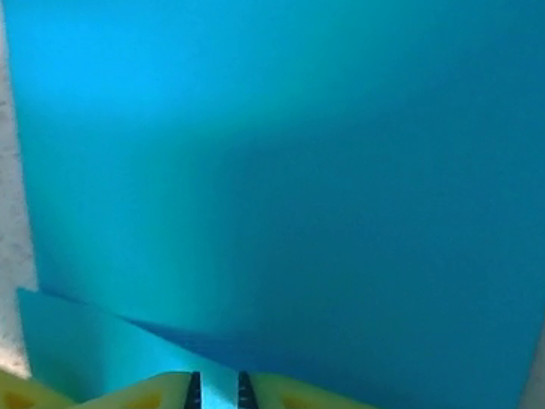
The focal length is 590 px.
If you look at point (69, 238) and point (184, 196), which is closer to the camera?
point (184, 196)

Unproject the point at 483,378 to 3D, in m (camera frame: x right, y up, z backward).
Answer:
(0.027, -0.022, -0.079)

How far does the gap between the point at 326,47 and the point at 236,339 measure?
0.168 feet

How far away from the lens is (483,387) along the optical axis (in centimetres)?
8.0

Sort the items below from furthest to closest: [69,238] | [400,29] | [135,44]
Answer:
1. [69,238]
2. [135,44]
3. [400,29]

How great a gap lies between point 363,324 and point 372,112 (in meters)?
0.030

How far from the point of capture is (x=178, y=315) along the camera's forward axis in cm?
10.7

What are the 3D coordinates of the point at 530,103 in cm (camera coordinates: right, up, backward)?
(2.9, 1.1, -6.8)

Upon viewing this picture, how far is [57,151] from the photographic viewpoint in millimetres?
115

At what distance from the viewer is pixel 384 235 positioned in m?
0.080

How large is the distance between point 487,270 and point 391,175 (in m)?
0.016

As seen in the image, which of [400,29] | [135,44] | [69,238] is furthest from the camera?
[69,238]

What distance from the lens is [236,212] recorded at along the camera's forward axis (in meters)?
0.093

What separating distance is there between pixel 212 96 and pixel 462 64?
3.7 cm

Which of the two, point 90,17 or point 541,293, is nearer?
point 541,293

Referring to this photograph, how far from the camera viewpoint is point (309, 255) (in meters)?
0.088

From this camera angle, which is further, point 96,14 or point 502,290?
point 96,14

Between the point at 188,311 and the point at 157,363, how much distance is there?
0.017 meters

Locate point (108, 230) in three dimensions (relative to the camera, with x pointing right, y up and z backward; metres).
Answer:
(-0.032, -0.005, -0.112)

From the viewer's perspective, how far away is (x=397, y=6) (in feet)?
0.235

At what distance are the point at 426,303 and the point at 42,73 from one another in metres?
0.083

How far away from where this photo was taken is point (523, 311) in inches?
2.94

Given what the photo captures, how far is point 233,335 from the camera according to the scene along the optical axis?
10.1 centimetres
